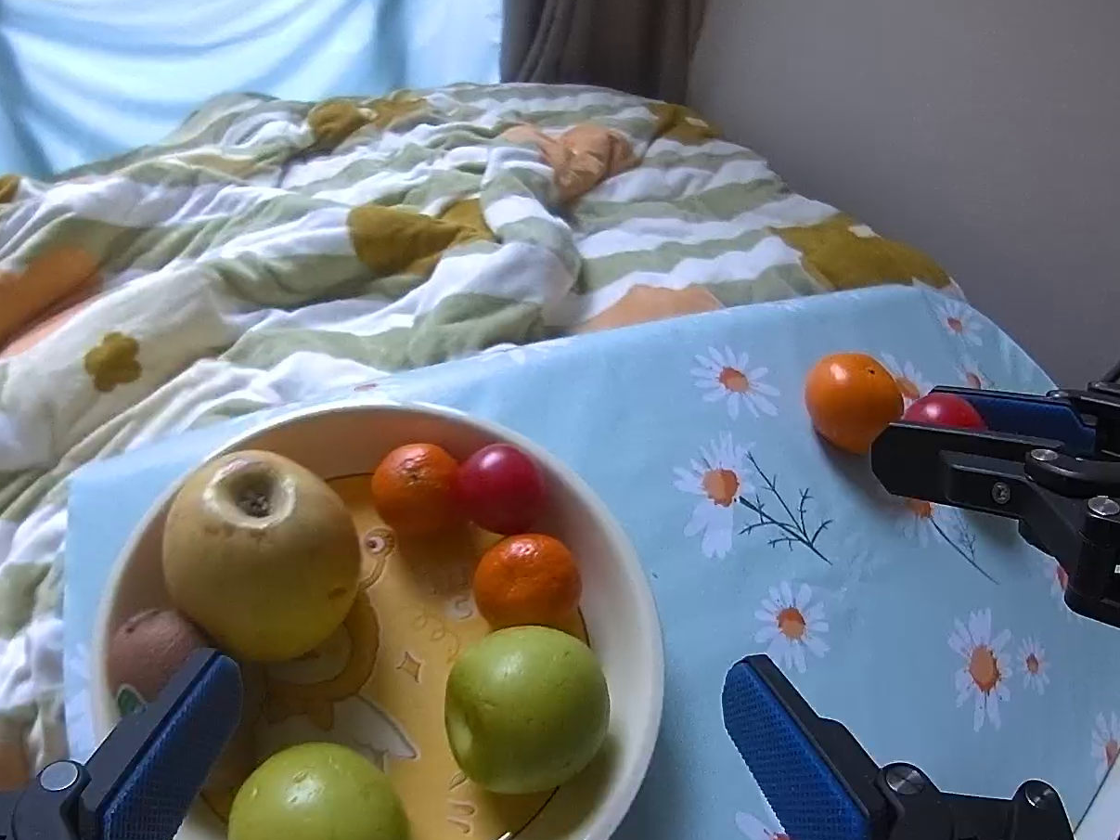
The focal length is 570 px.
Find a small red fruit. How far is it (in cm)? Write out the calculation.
Location: (503, 485)
Edge pixels: (460, 502), (545, 477)
Span in pixels = sqrt((545 - 460)^2 + (502 - 477)^2) = 89 px
Actual span ≈ 3.2 cm
Distance = focal length * actual span / span in pixels = 570 * 3.2 / 89 = 20.5 cm
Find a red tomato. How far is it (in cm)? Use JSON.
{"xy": [944, 408], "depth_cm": 11.3}
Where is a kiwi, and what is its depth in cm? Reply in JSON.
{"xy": [155, 648], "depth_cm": 14.9}
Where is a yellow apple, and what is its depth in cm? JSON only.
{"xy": [257, 555], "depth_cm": 15.8}
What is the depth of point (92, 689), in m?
0.156
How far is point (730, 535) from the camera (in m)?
0.241
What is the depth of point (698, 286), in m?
0.579
